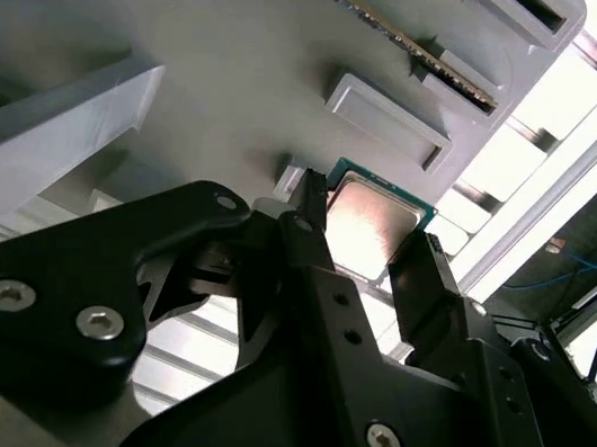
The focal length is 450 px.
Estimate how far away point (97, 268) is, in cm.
7.3
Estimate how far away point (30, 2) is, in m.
0.18
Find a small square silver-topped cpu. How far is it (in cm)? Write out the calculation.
Location: (372, 220)
Endpoints: (344, 266), (386, 190)
Apparent size = √((386 − 344)² + (266 − 190)²) = 87 px
Real size ≈ 3.1 cm
Depth = focal length × real size / apparent size = 450 × 3.1 / 87 = 16.0 cm
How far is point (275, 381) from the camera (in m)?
0.07
